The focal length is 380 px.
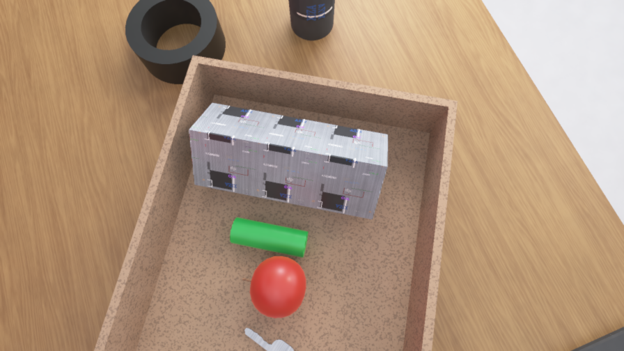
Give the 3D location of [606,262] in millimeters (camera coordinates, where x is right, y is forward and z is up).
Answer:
(337, 435, -99)

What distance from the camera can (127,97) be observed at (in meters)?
0.50

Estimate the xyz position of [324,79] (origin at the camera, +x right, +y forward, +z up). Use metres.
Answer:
(0.014, 0.422, 0.106)

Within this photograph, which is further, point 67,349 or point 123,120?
point 123,120

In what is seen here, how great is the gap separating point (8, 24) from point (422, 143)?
0.60 meters

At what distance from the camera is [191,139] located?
0.39 meters

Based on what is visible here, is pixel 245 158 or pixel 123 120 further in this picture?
pixel 123 120

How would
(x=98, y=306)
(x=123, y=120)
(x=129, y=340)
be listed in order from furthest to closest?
(x=123, y=120), (x=98, y=306), (x=129, y=340)

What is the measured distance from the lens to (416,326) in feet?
1.22

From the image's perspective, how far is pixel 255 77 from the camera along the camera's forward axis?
0.43 metres

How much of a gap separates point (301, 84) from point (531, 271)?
33.7 centimetres

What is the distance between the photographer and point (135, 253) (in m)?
0.37

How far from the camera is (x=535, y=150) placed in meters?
0.47

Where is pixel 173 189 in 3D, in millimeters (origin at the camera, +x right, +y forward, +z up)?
(-156, 427, -15)

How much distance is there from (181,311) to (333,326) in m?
0.17

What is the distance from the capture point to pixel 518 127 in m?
0.48

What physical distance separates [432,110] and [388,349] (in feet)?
0.87

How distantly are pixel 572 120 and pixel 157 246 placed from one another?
1414 mm

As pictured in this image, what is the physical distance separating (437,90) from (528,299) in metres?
0.27

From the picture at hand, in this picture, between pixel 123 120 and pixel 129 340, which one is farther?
pixel 123 120

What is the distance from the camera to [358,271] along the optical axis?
1.420 ft

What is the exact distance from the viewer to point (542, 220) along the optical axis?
45.0 cm

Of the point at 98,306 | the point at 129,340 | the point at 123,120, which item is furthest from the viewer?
the point at 123,120
